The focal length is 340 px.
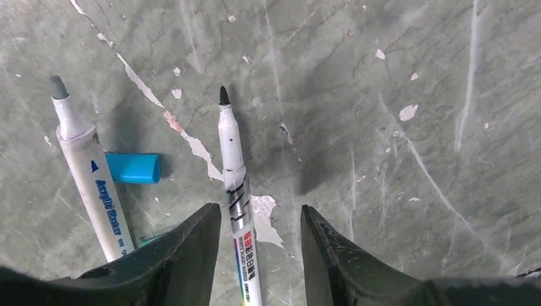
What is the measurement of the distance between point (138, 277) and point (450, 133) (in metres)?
0.14

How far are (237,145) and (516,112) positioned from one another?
12.3 centimetres

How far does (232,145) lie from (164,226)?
60 mm

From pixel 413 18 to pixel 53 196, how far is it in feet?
0.56

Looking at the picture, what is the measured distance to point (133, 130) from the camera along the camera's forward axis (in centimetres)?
14.2

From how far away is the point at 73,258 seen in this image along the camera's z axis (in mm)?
171

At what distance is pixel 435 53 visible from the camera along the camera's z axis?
135 mm

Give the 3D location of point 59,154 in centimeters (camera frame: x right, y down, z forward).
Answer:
(-9.0, 0.1, 14.5)

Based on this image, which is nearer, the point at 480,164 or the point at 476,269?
the point at 480,164

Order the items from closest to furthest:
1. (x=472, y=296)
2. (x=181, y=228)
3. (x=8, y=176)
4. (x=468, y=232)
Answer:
(x=472, y=296), (x=181, y=228), (x=8, y=176), (x=468, y=232)

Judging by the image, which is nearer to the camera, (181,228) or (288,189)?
(181,228)

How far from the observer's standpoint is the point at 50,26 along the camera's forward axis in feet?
0.40

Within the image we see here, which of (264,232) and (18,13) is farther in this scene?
(264,232)

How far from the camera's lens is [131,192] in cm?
15.5

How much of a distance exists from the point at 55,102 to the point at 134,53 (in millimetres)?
35

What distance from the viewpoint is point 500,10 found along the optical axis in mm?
129

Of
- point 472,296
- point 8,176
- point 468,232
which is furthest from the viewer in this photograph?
point 468,232

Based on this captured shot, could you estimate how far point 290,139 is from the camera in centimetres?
14.8

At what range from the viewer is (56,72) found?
0.13 m

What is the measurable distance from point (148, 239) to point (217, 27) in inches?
4.18

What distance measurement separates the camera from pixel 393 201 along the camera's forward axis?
0.543 ft

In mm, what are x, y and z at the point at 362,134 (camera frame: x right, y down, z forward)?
(40, -8, 149)

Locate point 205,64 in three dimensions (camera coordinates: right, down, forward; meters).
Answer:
(-0.025, -0.034, 0.132)
